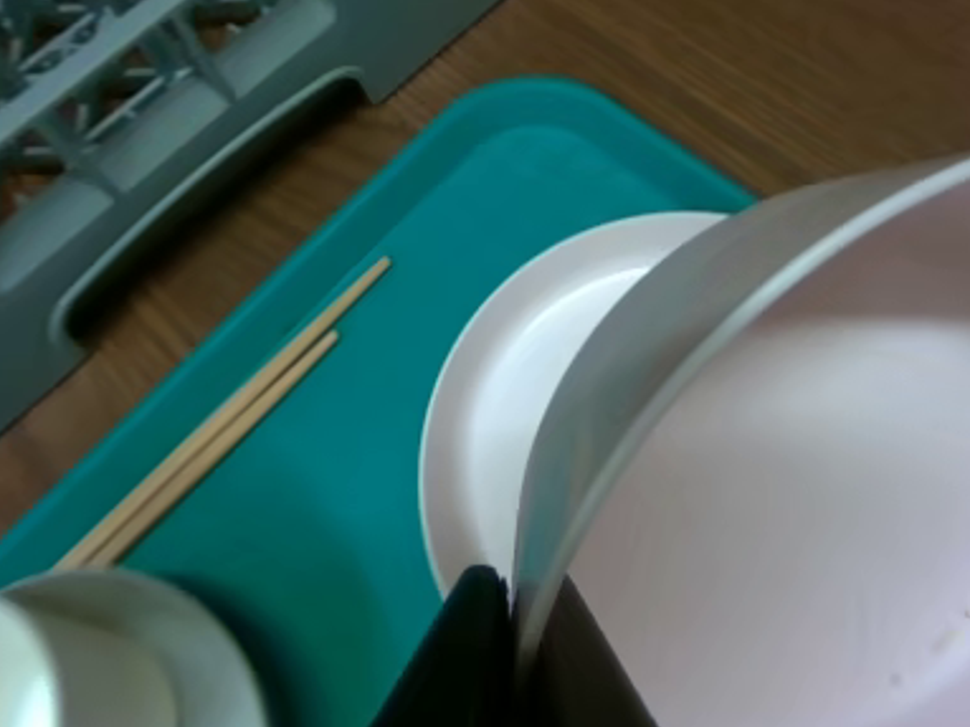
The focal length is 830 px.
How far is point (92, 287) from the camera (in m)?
0.303
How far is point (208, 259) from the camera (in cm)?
33.1
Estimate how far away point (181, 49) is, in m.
0.271
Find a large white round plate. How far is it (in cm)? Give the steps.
Location: (528, 330)
Edge pixels: (428, 548), (626, 217)
Span in the image = sqrt((626 - 428)^2 + (548 - 217)^2) = 386 px
True span ≈ 13.4 cm
Distance = focal length * true span / span in the image = 830 * 13.4 / 386 = 28.8 cm
